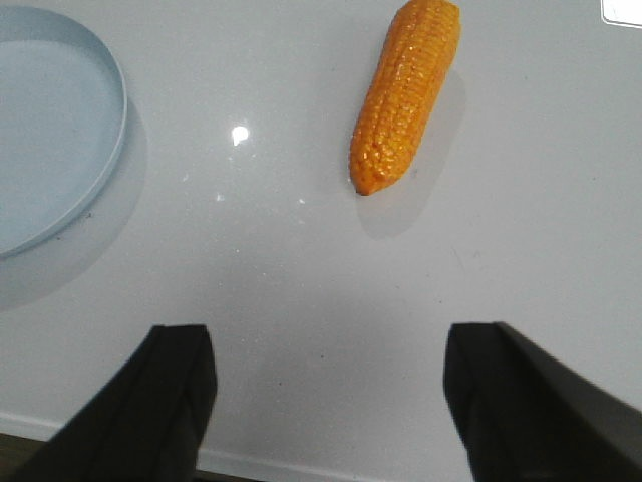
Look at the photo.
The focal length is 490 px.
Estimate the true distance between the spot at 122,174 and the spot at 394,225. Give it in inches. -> They're about 6.7 in apart.
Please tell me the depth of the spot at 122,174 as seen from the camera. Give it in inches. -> The spot at 122,174 sits about 12.2 in away.
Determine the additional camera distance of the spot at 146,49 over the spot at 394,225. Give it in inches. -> By about 2.0 in.
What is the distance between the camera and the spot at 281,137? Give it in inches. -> Roughly 12.6 in from the viewpoint.
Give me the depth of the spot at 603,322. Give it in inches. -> 10.7 in.
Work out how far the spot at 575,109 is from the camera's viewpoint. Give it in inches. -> I'd estimate 12.8 in.
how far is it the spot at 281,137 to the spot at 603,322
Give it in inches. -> It comes to 8.5 in.
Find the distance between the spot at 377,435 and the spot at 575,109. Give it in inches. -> It comes to 9.4 in.
